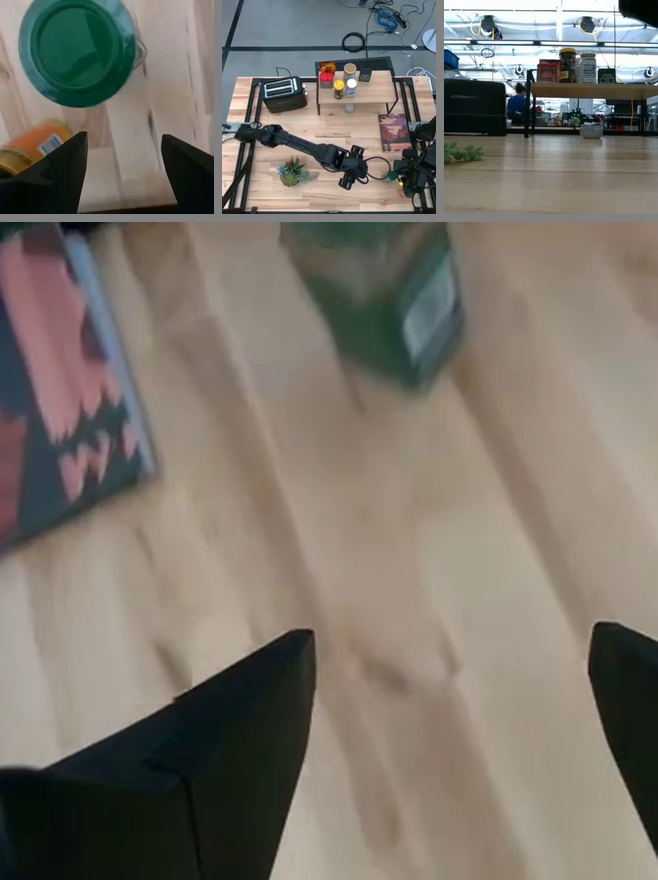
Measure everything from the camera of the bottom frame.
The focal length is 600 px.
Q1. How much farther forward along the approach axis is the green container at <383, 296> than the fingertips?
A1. approximately 11.8 cm

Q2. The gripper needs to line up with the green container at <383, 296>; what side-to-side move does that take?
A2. left by 1.7 cm

